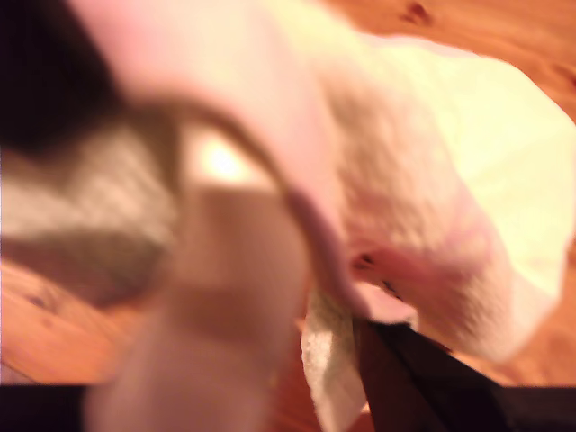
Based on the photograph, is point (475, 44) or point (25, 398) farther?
point (475, 44)

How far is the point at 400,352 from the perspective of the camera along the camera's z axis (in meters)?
0.091

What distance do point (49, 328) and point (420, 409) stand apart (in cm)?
29.9

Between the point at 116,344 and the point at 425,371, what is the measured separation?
0.864ft

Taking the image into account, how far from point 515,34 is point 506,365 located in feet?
1.010

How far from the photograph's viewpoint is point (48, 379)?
0.929 feet

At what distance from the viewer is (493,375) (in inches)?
10.71

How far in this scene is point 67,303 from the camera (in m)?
0.304

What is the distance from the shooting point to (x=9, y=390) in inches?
2.24

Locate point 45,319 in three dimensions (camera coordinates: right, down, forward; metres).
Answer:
(-0.180, 0.076, 0.300)

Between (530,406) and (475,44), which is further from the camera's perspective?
(475,44)

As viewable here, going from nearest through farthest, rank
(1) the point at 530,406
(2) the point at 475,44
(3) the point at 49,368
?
1. (1) the point at 530,406
2. (3) the point at 49,368
3. (2) the point at 475,44

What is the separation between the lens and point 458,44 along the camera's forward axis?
0.390 meters

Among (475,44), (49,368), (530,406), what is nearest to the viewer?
(530,406)

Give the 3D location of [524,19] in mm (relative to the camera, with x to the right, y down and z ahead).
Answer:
(226, -193, 403)

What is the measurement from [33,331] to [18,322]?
0.015 metres

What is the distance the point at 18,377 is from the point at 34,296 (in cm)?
5.7

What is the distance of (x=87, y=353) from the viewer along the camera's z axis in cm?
28.9

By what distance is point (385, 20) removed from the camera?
1.336 ft

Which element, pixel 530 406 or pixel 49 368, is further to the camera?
pixel 49 368

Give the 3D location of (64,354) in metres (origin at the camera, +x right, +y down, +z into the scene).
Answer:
(-0.161, 0.097, 0.289)

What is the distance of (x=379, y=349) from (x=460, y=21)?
40.3 centimetres

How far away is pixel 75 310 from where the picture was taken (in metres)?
0.302
